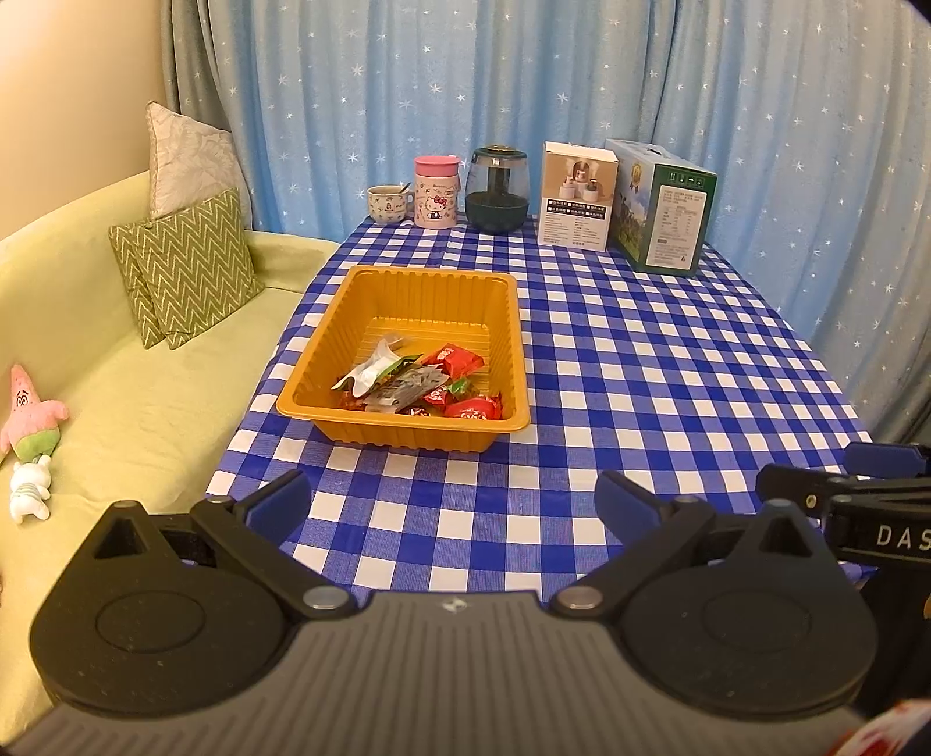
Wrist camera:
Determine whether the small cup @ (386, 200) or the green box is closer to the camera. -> The green box.
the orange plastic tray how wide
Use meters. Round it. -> 0.21 meters.
